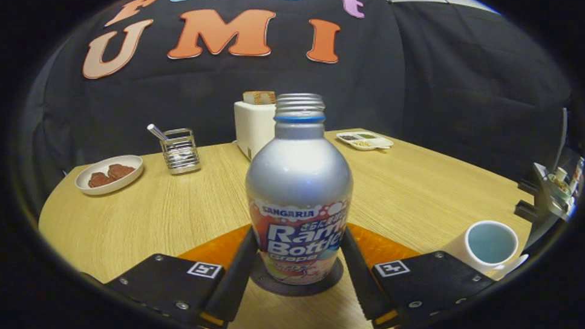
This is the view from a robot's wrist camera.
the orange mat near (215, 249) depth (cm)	9.9
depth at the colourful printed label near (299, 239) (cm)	10.0
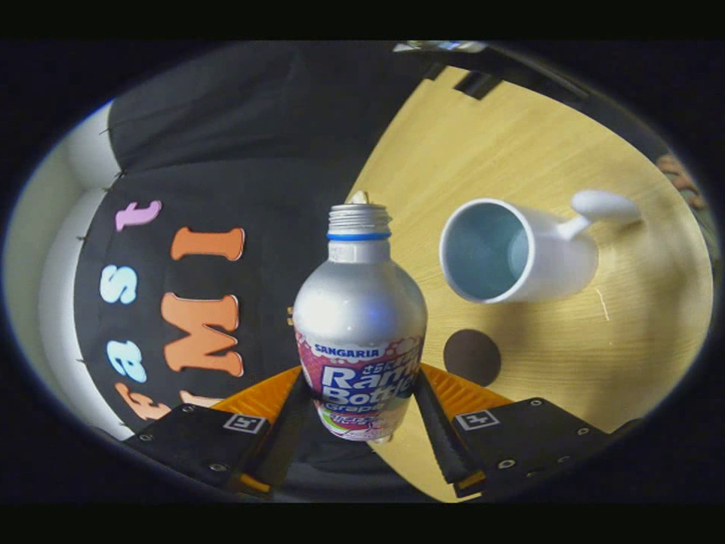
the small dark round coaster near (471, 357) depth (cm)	19.9
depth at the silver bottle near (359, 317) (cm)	8.9
